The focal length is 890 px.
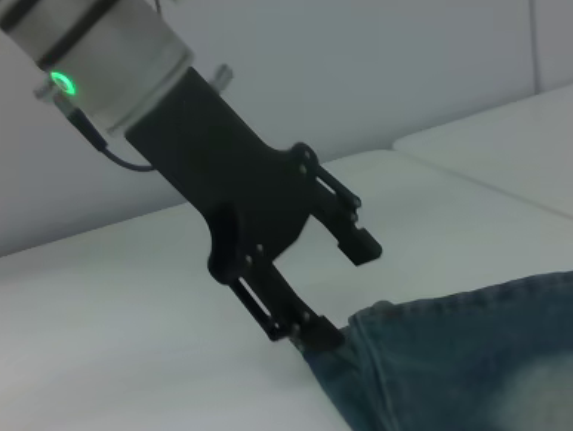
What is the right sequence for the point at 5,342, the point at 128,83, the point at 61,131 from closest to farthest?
1. the point at 128,83
2. the point at 5,342
3. the point at 61,131

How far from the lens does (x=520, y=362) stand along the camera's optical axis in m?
0.481

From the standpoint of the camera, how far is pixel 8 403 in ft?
1.794

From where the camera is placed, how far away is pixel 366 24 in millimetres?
857

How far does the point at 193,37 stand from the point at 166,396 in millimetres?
380

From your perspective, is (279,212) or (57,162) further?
(57,162)

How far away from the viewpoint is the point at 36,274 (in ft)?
2.415

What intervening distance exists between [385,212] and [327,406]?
27.2 cm

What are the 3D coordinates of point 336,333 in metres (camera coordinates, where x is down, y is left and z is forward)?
(0.065, -0.027, 0.489)

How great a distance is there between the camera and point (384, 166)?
834 millimetres

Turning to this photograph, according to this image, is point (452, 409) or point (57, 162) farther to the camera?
point (57, 162)

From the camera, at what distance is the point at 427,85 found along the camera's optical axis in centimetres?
90.4

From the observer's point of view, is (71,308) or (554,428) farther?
(71,308)

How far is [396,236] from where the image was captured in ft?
2.229

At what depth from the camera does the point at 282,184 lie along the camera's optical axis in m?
0.448

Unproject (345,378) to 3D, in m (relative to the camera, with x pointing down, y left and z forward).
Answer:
(0.090, -0.033, 0.497)

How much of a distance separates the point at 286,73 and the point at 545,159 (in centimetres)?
24.6

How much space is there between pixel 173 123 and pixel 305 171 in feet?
0.238

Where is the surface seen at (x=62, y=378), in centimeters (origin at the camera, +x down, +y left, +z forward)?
(10.3, 14.1, 56.3)

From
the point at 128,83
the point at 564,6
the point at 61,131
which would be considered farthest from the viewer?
the point at 564,6

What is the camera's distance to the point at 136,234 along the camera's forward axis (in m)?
0.781

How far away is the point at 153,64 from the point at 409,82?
521 millimetres

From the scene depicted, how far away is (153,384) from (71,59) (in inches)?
8.63
